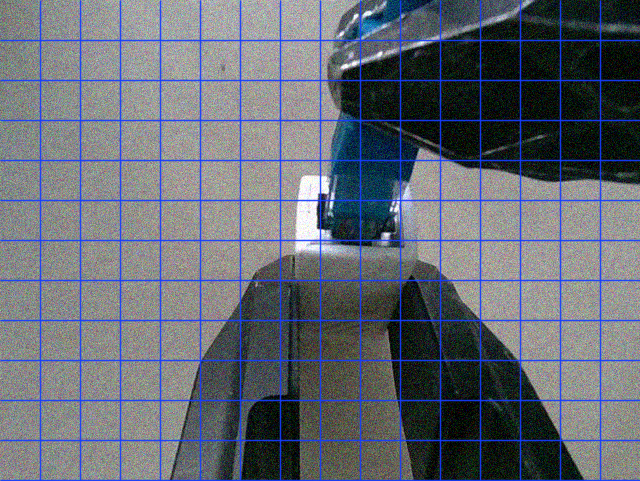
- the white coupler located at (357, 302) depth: 8.7 centimeters
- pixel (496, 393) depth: 6.2 centimeters
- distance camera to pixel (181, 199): 10.7 centimeters
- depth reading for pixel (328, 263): 7.9 centimeters
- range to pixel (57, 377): 9.0 centimeters
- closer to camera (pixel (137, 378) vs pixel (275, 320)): Pixel (275, 320)
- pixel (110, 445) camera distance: 8.9 centimeters
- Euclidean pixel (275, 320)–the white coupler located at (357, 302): 2.1 centimeters
